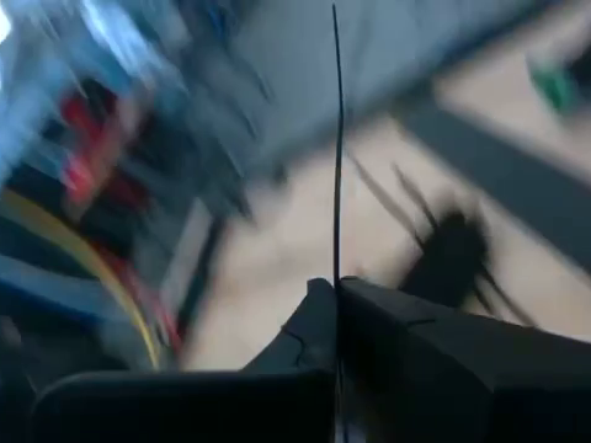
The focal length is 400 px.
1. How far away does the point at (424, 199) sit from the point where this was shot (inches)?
Roughly 15.2 in.
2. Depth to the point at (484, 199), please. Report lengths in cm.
Roughly 32.9 cm.
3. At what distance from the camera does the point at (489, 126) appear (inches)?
Roughly 14.1 in.
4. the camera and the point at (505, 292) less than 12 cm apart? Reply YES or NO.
NO.
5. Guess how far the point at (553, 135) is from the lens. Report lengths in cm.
Roughly 30.5 cm.
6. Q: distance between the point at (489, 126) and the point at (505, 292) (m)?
Roughly 0.161 m.
